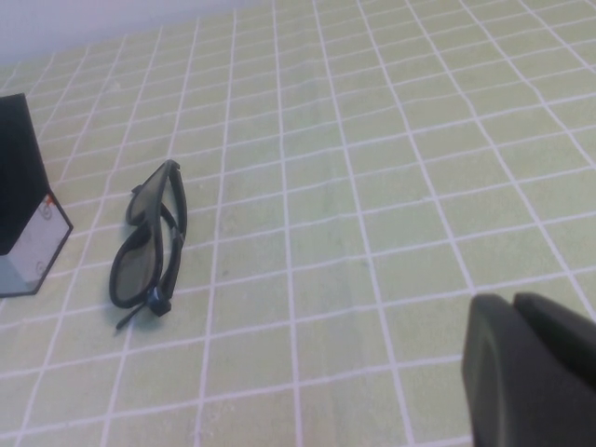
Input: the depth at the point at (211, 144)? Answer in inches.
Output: 18.6 in
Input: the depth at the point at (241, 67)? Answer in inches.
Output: 22.8 in
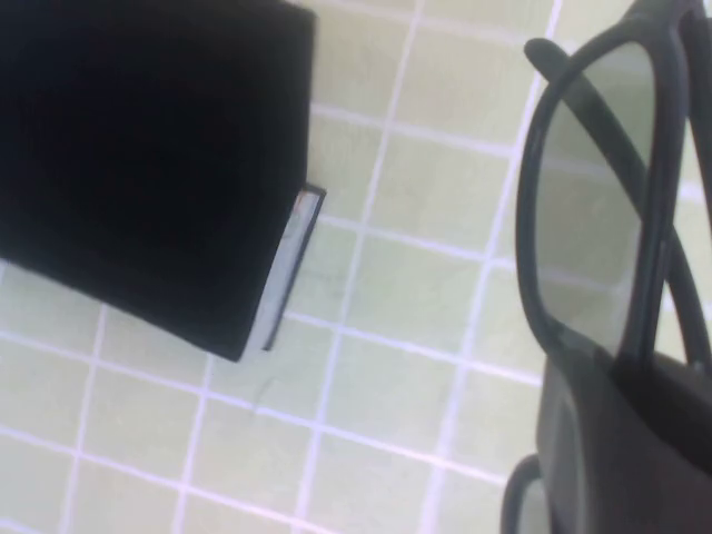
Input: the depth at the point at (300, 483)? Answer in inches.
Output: 10.5 in
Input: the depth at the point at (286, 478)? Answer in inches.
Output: 10.5 in
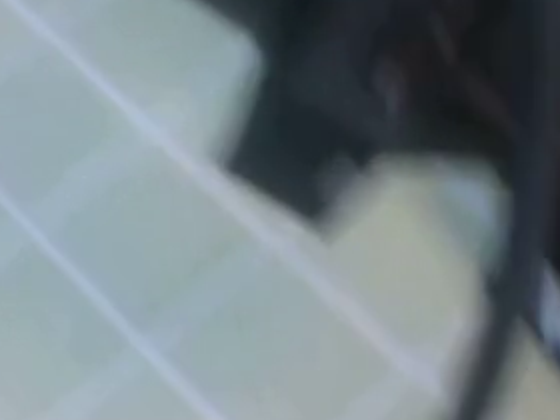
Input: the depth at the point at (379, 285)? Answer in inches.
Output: 11.1 in
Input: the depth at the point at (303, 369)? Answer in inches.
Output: 10.8 in
